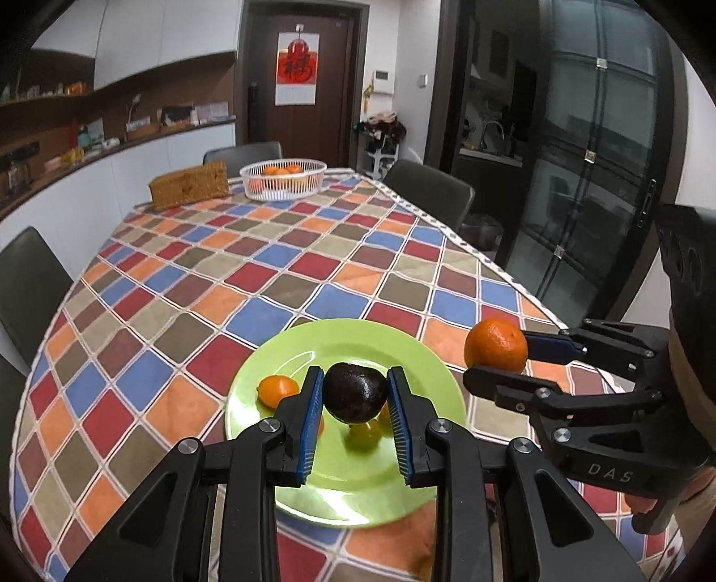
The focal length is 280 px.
Need to know if the round light-green plate at x=416, y=376 is further from the camera than the small green fruit at x=364, y=436.
1) Yes
2) No
1
Need to know if the spot at pixel x=310, y=230 is further from the camera than the spot at pixel x=380, y=76.
1) Yes
2) No
2
Need to know if the spot at pixel x=151, y=258 is further from the camera than the spot at pixel x=445, y=385.
1) Yes
2) No
1
Need to know if the spot at pixel x=427, y=132 is further from the camera than the spot at pixel x=202, y=239.
1) No
2) Yes
2
